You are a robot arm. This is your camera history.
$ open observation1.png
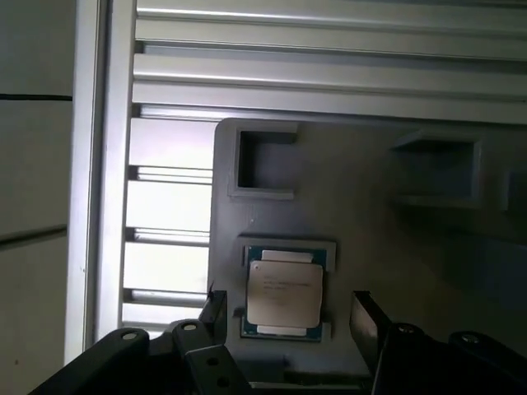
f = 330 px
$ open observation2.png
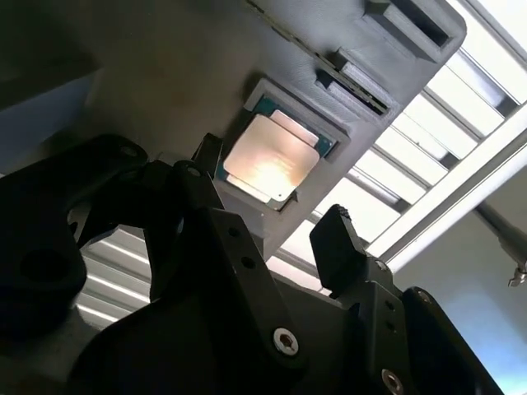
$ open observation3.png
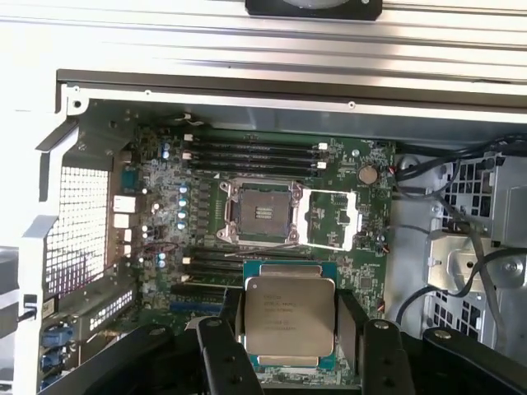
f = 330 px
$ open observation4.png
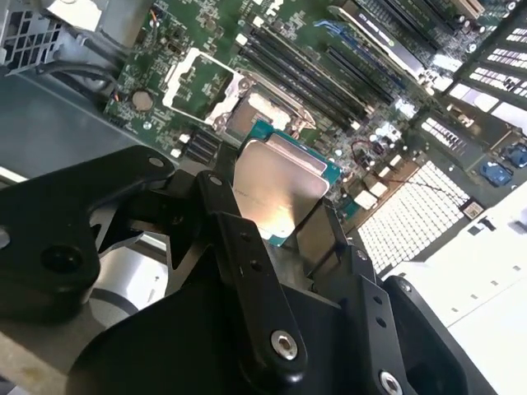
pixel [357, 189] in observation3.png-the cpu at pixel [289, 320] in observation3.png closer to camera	the cpu at pixel [289, 320] in observation3.png
